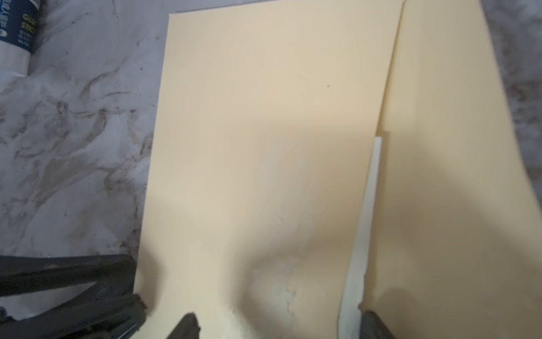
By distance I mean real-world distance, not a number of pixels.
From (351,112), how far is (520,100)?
4.9 cm

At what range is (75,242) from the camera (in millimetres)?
162

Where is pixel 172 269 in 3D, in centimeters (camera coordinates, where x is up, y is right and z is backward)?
(-4.0, -4.2, -13.1)

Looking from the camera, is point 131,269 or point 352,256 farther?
point 131,269

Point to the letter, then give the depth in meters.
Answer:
[353,290], 0.099 meters

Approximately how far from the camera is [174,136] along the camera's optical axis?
0.137m

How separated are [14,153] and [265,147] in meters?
0.180

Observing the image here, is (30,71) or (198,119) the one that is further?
(30,71)

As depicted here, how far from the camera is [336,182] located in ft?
0.339

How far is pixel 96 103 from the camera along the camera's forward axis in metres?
0.164

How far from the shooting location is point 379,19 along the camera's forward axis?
102 mm

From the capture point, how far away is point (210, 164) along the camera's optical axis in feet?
0.413

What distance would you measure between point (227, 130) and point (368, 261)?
0.072 meters

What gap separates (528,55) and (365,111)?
1.92 inches

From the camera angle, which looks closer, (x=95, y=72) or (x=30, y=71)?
(x=95, y=72)

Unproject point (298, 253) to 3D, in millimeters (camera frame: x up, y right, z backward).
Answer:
(-28, 10, -107)

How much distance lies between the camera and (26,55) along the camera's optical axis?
188 mm

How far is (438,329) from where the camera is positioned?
3.50 inches
